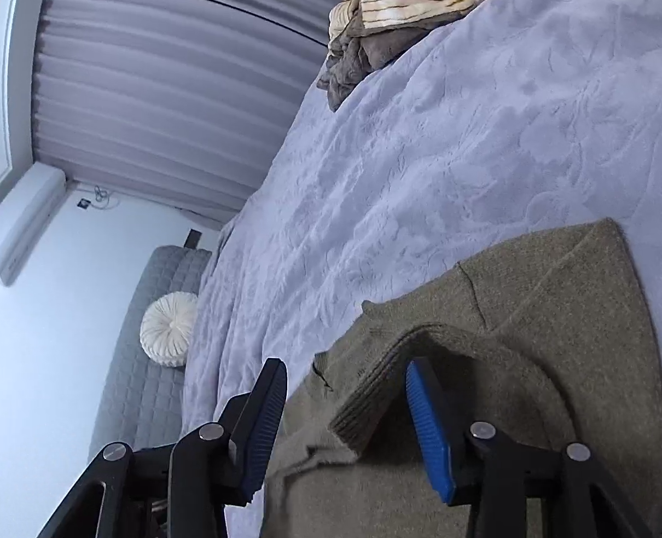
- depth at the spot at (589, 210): 12.7 cm
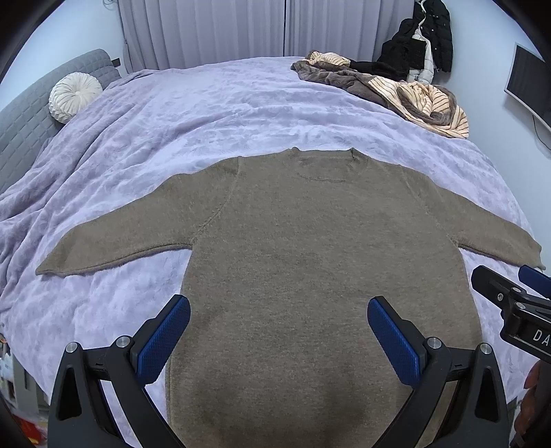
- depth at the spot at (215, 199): 32.5 cm
